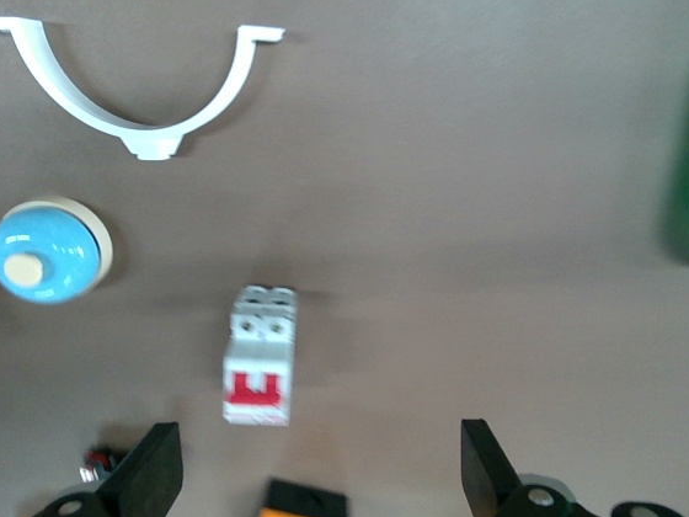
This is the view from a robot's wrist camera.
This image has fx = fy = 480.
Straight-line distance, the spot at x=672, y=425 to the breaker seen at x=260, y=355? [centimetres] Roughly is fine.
~34 cm.
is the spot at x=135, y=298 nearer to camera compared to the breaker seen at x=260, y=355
Nope.
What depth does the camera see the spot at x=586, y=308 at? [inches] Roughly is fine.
~13 in.
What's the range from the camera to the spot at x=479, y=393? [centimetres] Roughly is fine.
~36 cm.
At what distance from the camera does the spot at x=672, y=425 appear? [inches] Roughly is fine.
~15 in.
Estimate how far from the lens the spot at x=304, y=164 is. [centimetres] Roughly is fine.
~29 cm.
